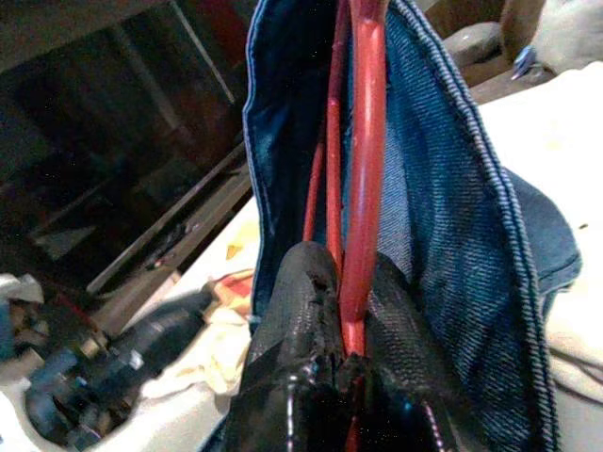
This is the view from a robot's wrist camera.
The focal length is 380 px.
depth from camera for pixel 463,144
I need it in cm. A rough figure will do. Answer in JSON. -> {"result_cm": 7}
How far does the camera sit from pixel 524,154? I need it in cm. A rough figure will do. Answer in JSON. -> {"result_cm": 38}
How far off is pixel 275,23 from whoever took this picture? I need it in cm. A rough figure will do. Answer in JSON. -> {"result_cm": 12}
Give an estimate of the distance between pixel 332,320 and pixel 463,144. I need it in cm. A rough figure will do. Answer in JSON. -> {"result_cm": 4}
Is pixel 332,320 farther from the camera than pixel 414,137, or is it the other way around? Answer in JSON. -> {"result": "pixel 414,137"}
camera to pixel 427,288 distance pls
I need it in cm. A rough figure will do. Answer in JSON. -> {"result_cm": 9}
